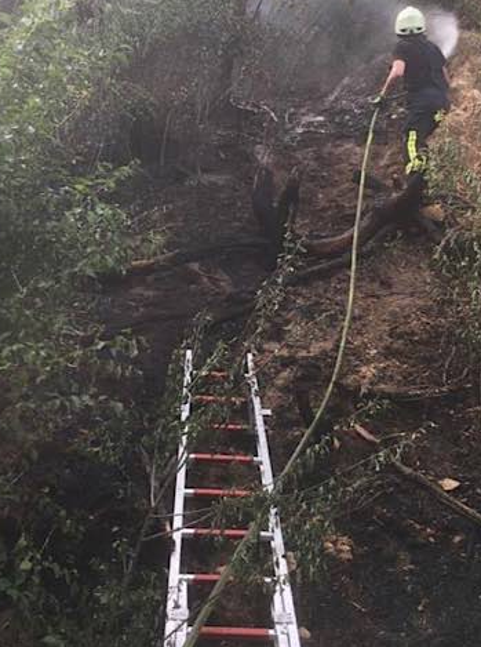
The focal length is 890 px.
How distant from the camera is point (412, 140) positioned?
20.7 feet

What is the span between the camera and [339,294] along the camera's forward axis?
6.00 m

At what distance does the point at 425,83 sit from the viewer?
6.72m

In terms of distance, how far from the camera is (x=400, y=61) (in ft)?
22.0

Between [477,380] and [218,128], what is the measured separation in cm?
469

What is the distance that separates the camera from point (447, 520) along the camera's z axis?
4235 mm

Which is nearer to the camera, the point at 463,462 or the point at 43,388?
the point at 43,388

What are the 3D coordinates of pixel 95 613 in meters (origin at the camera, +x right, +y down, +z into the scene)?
(-0.52, 1.03, 3.28)

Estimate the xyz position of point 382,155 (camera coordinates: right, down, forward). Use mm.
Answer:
(1372, -1625, 8534)

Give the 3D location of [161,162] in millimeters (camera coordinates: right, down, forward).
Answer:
(-719, -1476, 8082)

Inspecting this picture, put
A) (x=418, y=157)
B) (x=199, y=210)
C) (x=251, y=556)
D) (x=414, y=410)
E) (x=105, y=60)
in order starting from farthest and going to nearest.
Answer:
1. (x=199, y=210)
2. (x=418, y=157)
3. (x=414, y=410)
4. (x=105, y=60)
5. (x=251, y=556)

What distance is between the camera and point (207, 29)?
773 cm

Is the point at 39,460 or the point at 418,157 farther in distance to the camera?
the point at 418,157

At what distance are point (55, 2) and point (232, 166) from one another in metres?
4.89

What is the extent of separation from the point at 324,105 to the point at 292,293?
454cm

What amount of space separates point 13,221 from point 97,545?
1637 mm

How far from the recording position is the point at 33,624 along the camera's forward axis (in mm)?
3162

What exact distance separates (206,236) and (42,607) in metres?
4.08

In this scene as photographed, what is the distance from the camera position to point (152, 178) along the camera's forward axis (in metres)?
7.92

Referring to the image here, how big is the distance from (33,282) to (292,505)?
127cm

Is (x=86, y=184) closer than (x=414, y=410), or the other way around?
(x=86, y=184)

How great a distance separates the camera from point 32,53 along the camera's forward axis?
3.42 metres

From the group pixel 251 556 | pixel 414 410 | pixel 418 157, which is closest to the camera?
pixel 251 556
